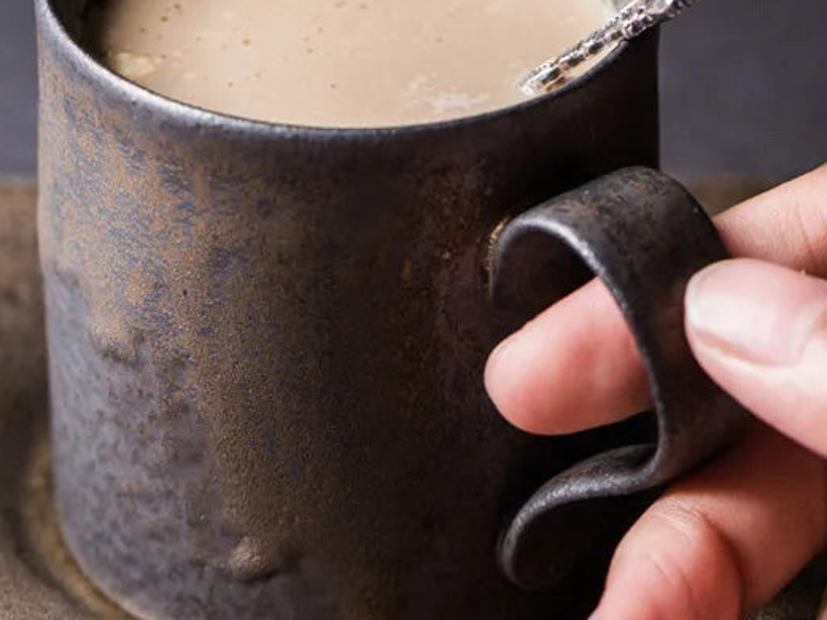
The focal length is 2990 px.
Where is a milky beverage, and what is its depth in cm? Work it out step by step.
Location: (342, 11)
Opposite edges: (89, 21), (609, 2)
Size in the image = sqrt((609 - 89)**2 + (21 - 2)**2) = 520 px
Physical size ~ 6.8 cm
Depth = focal length * physical size / size in the image = 2990 * 6.8 / 520 = 39.1 cm
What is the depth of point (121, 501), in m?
0.389
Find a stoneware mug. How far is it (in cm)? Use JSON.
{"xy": [347, 294], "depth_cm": 35.6}
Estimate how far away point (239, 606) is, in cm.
38.5
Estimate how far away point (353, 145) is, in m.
0.347
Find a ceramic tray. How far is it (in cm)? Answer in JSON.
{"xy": [18, 560], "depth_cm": 40.4}
